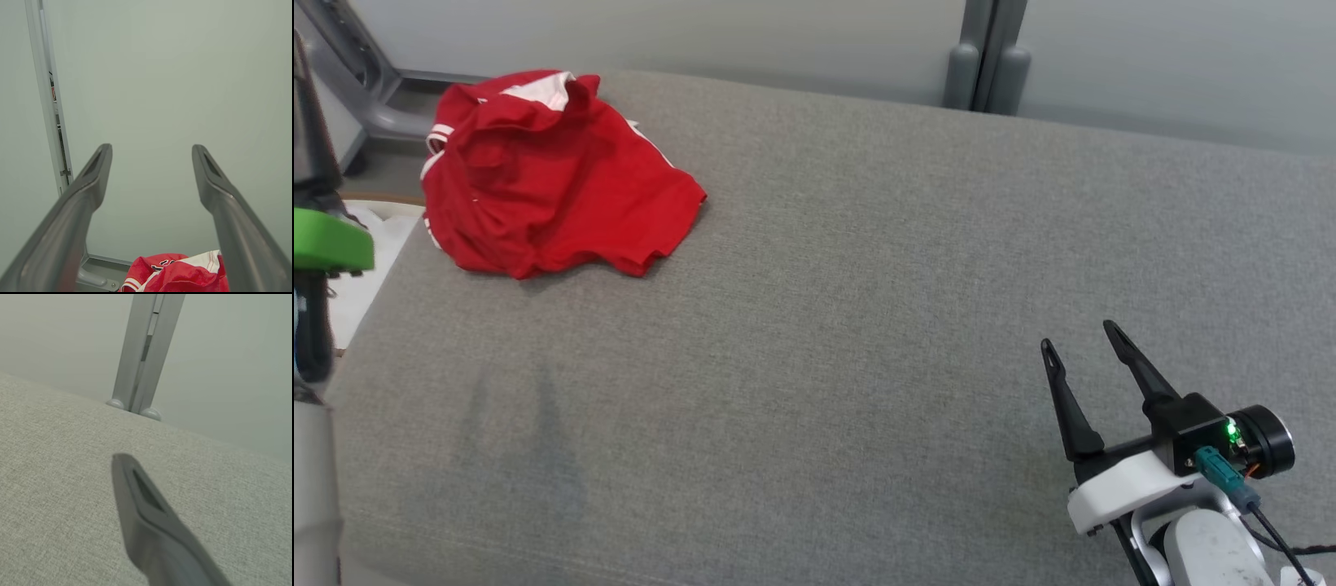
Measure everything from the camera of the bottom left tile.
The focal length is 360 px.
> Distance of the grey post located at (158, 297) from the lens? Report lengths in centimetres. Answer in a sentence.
From the lens, the grey post located at (158, 297) is about 62.3 cm away.
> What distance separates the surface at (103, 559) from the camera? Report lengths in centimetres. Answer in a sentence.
The range from the camera to the surface at (103, 559) is 21.8 cm.
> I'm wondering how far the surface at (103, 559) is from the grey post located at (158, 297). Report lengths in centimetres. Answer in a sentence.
The surface at (103, 559) lies at a distance from the grey post located at (158, 297) of about 51.1 cm.
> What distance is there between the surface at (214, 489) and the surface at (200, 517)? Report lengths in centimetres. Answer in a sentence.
The surface at (214, 489) and the surface at (200, 517) are 4.3 cm apart.
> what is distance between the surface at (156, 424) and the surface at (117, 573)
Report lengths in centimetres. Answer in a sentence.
The direct distance between the surface at (156, 424) and the surface at (117, 573) works out to 21.1 cm.
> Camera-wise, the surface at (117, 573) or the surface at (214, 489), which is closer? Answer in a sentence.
Of the two, the surface at (117, 573) and the surface at (214, 489), the one nearest the camera is the surface at (117, 573).
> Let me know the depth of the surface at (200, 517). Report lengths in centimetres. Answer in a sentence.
The range from the camera to the surface at (200, 517) is 27.7 cm.
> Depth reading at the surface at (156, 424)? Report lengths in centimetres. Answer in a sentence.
Relative to the camera, the surface at (156, 424) sits at a depth of 40.1 cm.
